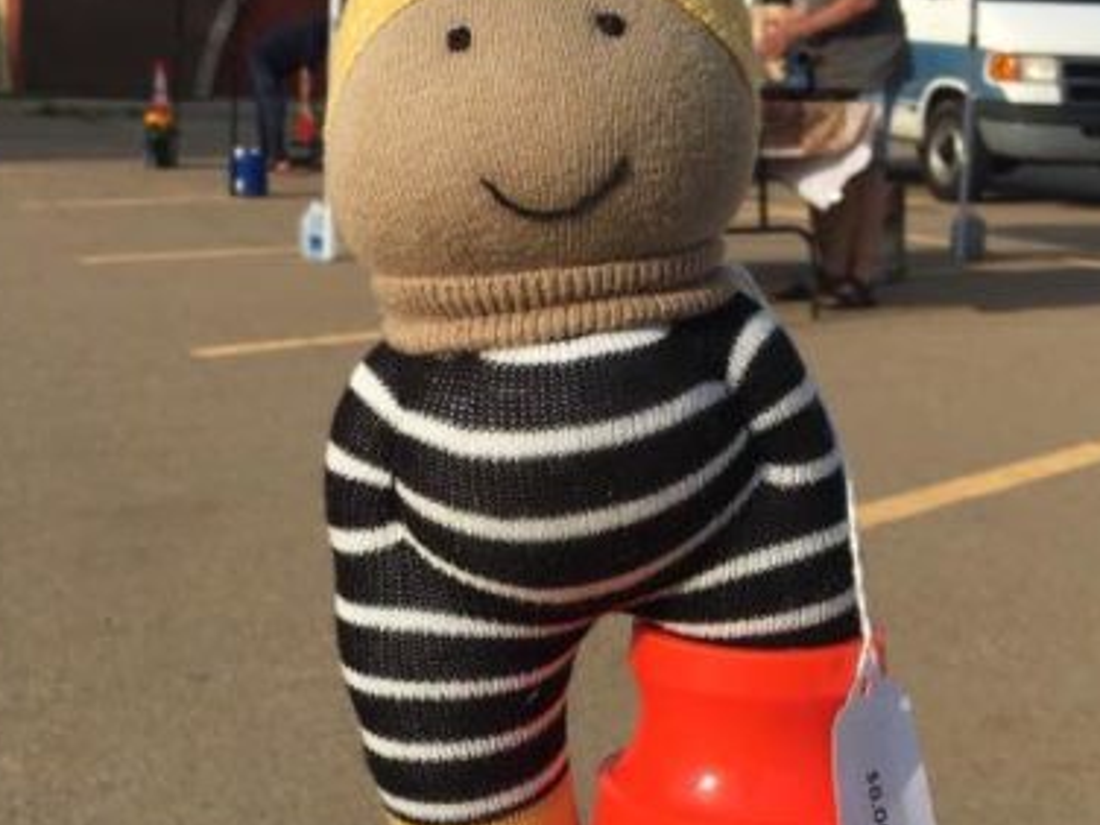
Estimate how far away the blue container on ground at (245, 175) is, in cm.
1503.9
